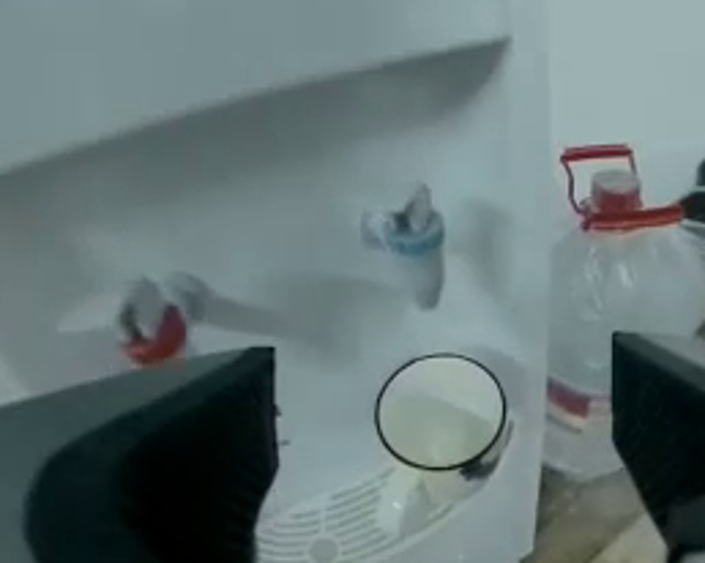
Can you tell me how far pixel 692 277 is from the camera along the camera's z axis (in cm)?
43.5

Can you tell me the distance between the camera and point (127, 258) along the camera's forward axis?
17.8 cm

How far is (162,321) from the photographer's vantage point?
0.154 m

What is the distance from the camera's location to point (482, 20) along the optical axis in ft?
0.448

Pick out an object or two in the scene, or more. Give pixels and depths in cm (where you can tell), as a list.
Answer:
- cup (446, 414)
- red tap (154, 321): 15.0 cm
- blue tap (413, 230): 16.4 cm

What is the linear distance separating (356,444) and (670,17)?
2.723 ft

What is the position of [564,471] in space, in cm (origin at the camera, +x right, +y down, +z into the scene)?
(33.7, 34.6, 66.4)

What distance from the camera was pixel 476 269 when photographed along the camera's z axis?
250mm

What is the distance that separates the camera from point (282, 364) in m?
0.244

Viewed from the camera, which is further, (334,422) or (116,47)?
(334,422)

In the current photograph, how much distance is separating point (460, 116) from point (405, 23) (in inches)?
2.74

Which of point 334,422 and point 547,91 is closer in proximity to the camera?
point 547,91

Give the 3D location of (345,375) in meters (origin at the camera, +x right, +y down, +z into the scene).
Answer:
(-0.005, 0.058, 0.267)

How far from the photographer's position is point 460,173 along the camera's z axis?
20.8cm

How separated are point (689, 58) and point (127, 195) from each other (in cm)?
96.1

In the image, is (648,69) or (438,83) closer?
(438,83)

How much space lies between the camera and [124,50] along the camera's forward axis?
108 mm

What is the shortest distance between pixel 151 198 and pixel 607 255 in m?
0.473
